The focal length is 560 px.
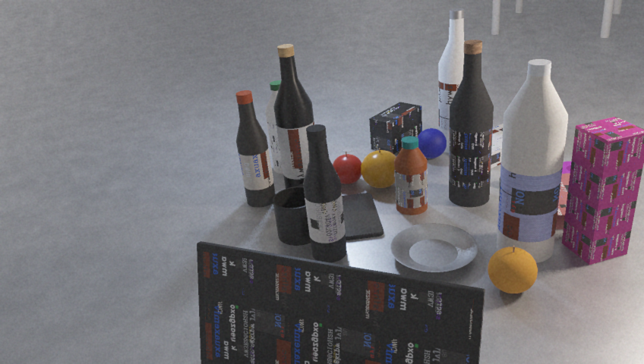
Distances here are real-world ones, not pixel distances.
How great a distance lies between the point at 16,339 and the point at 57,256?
0.221m

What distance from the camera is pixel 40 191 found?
1.297 m

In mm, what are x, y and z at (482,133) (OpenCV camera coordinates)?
(281, -84, 985)

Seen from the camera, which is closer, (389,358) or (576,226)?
(389,358)

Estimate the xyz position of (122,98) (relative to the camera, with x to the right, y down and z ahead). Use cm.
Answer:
(-66.5, -27.8, 187.7)

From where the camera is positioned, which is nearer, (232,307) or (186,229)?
(232,307)

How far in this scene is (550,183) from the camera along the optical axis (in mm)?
822

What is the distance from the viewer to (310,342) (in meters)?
0.617

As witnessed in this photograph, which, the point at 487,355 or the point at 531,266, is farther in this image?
the point at 531,266

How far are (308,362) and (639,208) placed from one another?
69.9cm

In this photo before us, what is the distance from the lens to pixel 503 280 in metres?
0.799

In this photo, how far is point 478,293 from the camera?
0.532 meters

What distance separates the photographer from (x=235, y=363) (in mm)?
666

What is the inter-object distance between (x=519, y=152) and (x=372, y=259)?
0.292 m

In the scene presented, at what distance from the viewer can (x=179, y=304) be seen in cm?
88.0

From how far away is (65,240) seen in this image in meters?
1.088

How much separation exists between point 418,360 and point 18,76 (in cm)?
225.6
